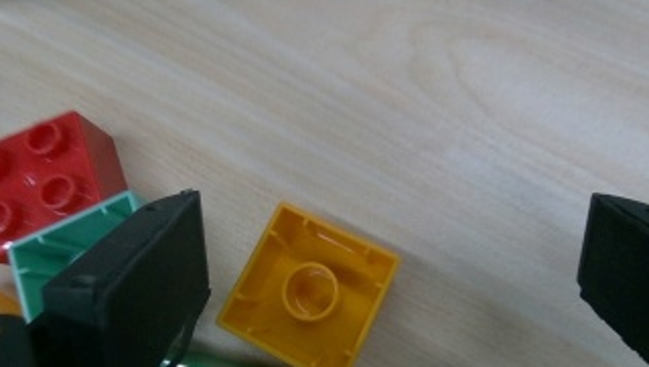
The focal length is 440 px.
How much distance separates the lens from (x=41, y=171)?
120mm

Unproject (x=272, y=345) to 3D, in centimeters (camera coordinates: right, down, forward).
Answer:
(-1.2, 3.7, 10.2)

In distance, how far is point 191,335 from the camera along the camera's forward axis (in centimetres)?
12.0

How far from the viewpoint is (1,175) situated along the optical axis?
0.119 m

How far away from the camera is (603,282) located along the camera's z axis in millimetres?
78

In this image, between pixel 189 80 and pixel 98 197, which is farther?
pixel 189 80

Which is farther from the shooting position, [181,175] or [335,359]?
[181,175]

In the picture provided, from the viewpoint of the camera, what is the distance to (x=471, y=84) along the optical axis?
138 millimetres

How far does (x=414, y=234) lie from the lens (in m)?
0.126

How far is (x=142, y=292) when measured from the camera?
0.227ft

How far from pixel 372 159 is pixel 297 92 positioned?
33 mm

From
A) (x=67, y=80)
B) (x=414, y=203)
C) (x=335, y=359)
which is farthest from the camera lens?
(x=67, y=80)

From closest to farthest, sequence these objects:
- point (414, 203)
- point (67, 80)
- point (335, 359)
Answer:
1. point (335, 359)
2. point (414, 203)
3. point (67, 80)

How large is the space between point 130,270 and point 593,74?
142mm

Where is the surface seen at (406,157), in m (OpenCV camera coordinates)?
(0.025, -0.008, 0.133)

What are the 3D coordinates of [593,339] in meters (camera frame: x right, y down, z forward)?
(0.072, 0.042, 0.113)

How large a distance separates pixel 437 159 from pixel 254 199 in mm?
56

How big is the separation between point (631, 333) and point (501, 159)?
67mm

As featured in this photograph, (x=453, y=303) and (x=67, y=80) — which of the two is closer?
(x=453, y=303)

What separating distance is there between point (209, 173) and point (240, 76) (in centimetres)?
3.4

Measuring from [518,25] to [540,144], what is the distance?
0.142 ft

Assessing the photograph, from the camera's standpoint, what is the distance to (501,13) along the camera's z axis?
0.145 meters

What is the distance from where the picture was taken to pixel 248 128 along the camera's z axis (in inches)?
5.51
